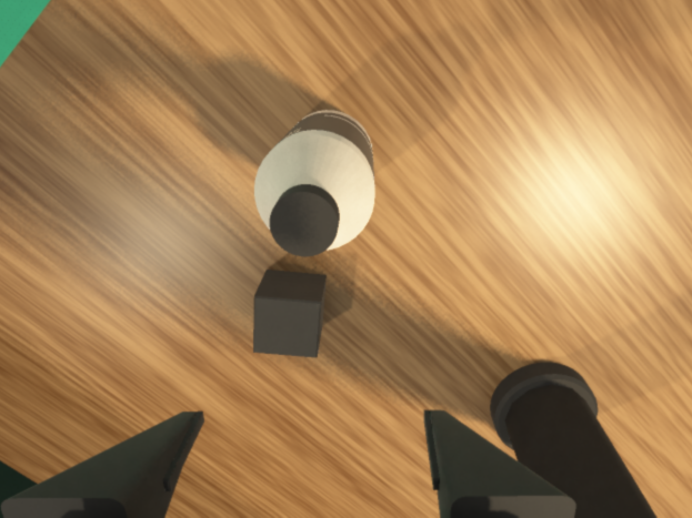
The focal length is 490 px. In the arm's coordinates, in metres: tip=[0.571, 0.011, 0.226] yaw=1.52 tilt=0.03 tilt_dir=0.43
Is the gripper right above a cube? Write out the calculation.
Cube: at (289, 313)
Where the gripper would land: (345, 199)
Offset right in the picture: about -0.040 m
Offset up in the picture: about -0.070 m
Picture right, in the arm's axes = (cos(yaw), sin(yaw)) = (cos(1.52), sin(1.52)) = (0.051, 0.999)
Picture up, in the arm's axes = (-sin(yaw), cos(yaw)) = (-0.999, 0.051)
Move = offset right * picture right + offset up * picture up = -0.040 * (0.051, 0.999) + (-0.070) * (-0.999, 0.051) = (0.068, -0.044) m
Goal = tip + move = (0.571, 0.011) + (0.068, -0.044) = (0.639, -0.033) m
Length of the move = sqrt(0.068^2 + (-0.044)^2) = 0.081 m
Lined up (within 0.02 m)? 0.081 >= 0.02, so no
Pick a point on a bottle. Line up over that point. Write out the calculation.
Bottle: at (319, 184)
Where the gripper would land: (345, 199)
Offset right in the picture: about -0.005 m
Offset up in the picture: about 0.047 m
Picture right, in the arm's axes = (cos(yaw), sin(yaw)) = (cos(1.52), sin(1.52)) = (0.051, 0.999)
Picture up, in the arm's axes = (-sin(yaw), cos(yaw)) = (-0.999, 0.051)
Move = offset right * picture right + offset up * picture up = -0.005 * (0.051, 0.999) + 0.047 * (-0.999, 0.051) = (-0.047, -0.003) m
Goal = tip + move = (0.571, 0.011) + (-0.047, -0.003) = (0.524, 0.008) m
Length of the move = sqrt((-0.047)^2 + (-0.003)^2) = 0.047 m
Lined up to begin with (within 0.02 m)? 0.047 >= 0.02, so no
